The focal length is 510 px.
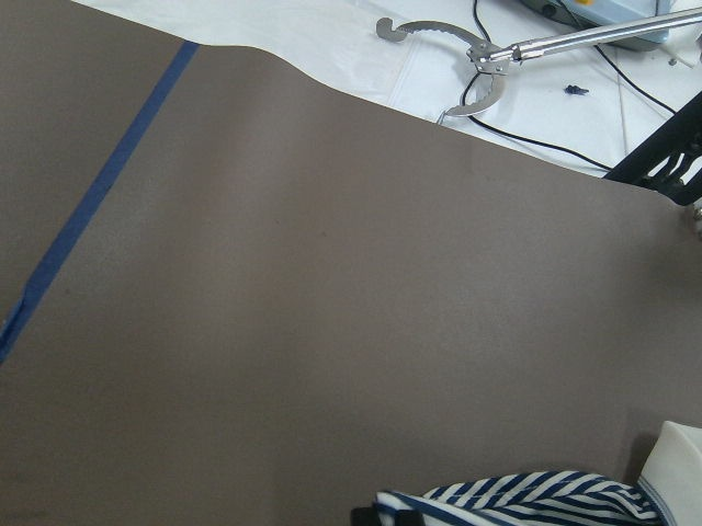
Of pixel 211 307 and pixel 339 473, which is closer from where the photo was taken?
pixel 339 473

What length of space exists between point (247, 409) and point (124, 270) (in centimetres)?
9.4

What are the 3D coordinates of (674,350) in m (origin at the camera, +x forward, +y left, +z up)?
(0.307, -0.196, -0.052)

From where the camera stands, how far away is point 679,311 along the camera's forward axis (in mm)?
323

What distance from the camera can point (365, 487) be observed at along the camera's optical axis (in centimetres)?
23.1

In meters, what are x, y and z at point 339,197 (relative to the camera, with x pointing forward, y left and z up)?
(0.307, 0.007, 0.041)

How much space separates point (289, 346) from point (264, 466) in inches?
2.24

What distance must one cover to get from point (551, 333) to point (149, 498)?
22.3cm

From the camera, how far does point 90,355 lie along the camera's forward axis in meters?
0.232

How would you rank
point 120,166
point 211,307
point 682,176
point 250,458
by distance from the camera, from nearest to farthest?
point 250,458 < point 211,307 < point 120,166 < point 682,176

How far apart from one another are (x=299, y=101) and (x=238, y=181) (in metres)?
0.080

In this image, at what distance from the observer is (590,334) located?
29.9cm

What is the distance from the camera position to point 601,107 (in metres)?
0.587

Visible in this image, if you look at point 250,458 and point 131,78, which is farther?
point 131,78

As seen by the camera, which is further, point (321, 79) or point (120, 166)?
point (321, 79)

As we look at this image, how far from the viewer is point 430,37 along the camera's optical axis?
0.582 meters

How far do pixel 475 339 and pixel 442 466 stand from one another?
72 mm

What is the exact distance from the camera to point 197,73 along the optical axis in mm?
331

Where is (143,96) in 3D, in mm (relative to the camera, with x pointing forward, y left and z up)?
(312, 128, 103)

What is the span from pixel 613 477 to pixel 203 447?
205mm

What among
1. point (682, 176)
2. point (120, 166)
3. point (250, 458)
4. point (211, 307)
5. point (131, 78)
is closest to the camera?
point (250, 458)

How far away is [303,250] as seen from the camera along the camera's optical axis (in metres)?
0.284

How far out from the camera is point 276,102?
0.334 m
